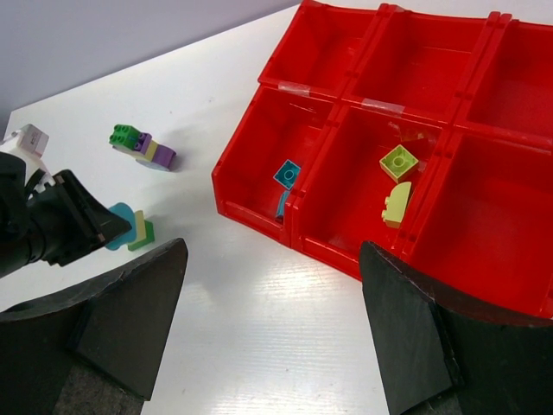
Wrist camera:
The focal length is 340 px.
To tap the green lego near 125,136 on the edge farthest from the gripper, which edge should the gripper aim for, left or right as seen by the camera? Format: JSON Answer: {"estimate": "left"}
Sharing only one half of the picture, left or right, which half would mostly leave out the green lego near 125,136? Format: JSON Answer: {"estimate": "right"}
